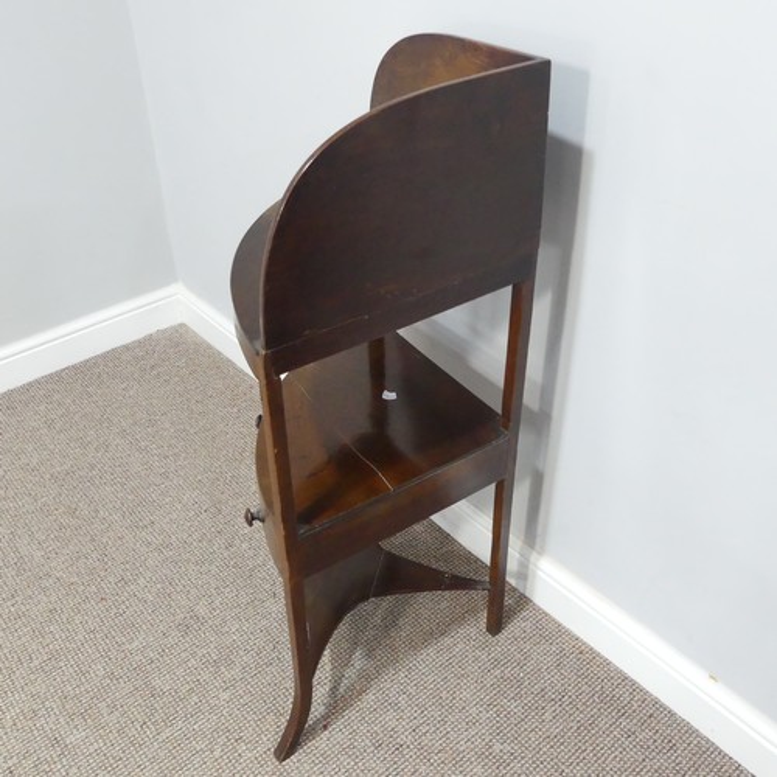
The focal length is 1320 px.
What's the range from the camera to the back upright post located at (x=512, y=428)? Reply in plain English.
The camera sees the back upright post located at (x=512, y=428) at a depth of 207.2 centimeters.
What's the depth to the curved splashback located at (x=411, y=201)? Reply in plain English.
Relative to the camera, the curved splashback located at (x=411, y=201) sits at a depth of 171.3 centimeters.
